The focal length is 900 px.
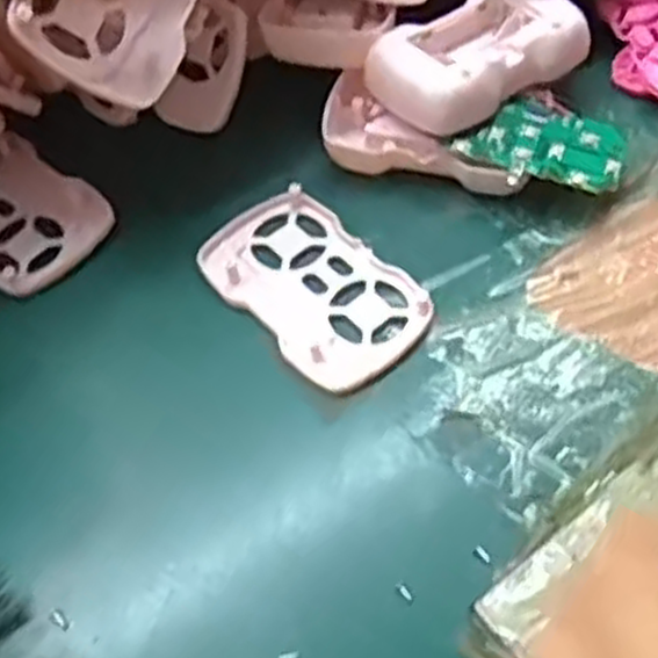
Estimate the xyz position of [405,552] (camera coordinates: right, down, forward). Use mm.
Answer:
(24, 71, 279)

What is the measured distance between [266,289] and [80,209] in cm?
8.5

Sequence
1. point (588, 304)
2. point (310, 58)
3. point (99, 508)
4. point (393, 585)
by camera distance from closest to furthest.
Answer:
1. point (393, 585)
2. point (99, 508)
3. point (588, 304)
4. point (310, 58)

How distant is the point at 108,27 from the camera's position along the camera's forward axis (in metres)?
0.317

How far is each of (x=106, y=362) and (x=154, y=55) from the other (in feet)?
0.359

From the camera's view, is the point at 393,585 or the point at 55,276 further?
the point at 55,276

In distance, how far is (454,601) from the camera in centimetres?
26.9

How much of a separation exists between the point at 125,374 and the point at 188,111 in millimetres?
124

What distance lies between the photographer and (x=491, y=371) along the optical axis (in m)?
0.319

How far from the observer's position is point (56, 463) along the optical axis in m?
0.313

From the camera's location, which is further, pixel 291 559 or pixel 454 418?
pixel 454 418

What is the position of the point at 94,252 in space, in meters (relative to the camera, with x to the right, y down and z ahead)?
(-0.092, -0.029, 0.361)

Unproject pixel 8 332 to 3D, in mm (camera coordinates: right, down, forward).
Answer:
(-119, 2, 343)

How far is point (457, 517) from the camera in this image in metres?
0.286

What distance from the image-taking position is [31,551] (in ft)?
0.960

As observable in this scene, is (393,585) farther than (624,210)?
No

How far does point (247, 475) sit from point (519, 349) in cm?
10.7

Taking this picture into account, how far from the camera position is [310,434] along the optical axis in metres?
0.307

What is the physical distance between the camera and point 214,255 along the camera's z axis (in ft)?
1.153

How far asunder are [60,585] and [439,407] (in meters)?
0.138

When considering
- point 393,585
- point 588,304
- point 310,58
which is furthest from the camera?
point 310,58

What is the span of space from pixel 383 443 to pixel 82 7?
0.580 feet

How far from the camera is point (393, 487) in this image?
0.293 meters
